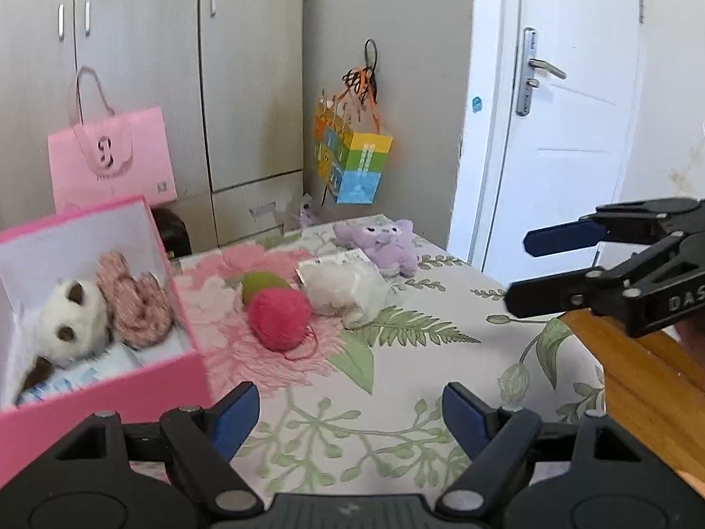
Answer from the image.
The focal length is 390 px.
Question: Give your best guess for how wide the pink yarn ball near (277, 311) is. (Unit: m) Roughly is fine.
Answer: 0.06 m

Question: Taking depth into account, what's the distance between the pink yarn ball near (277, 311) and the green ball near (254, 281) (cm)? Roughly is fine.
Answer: 5 cm

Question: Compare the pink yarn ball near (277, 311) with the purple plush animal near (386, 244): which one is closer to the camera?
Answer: The pink yarn ball

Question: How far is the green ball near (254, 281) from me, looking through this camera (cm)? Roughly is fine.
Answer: 37 cm

